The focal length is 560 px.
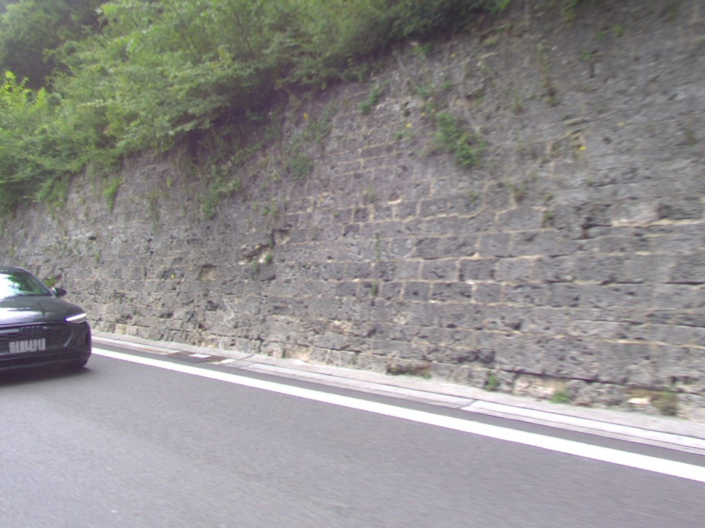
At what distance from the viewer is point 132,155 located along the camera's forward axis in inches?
592

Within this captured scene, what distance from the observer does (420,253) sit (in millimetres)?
7480

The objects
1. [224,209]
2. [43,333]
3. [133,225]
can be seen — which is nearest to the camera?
[43,333]

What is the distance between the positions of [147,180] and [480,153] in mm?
9561

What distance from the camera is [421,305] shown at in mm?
7223

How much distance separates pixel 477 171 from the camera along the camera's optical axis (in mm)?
7178

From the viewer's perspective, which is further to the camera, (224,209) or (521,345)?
(224,209)

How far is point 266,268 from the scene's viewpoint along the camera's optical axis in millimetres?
9737

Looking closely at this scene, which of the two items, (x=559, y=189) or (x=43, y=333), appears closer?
(x=559, y=189)

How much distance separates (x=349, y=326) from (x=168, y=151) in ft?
22.3

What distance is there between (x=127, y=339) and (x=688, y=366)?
433 inches

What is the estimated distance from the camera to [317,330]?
335 inches

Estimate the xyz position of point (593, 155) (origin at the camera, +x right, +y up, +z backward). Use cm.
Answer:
(268, 118, -611)

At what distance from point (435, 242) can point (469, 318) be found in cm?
119

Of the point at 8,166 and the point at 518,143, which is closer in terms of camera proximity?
the point at 518,143

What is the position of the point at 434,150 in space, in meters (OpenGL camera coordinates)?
(1.14, 1.53, -7.71)

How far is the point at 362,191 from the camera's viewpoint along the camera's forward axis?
858 centimetres

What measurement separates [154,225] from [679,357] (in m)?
11.1

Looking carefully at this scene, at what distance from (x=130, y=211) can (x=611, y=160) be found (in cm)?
1173

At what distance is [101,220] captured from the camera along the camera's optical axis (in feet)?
50.3

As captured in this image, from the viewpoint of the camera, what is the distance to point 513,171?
6.77 m

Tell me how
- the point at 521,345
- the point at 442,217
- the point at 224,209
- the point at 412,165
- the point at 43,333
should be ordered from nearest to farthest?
the point at 521,345, the point at 442,217, the point at 412,165, the point at 43,333, the point at 224,209

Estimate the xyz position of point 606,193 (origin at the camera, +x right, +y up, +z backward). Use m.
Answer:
(2.77, 0.75, -5.97)
